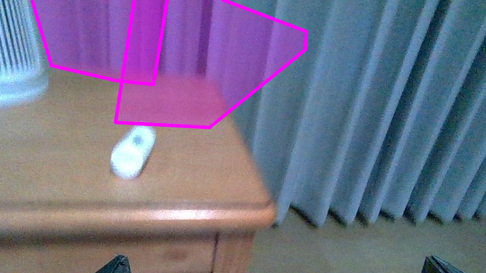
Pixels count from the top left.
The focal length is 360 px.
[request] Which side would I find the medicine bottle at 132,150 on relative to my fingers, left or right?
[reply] left
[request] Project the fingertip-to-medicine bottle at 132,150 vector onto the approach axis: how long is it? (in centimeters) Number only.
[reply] 23.0
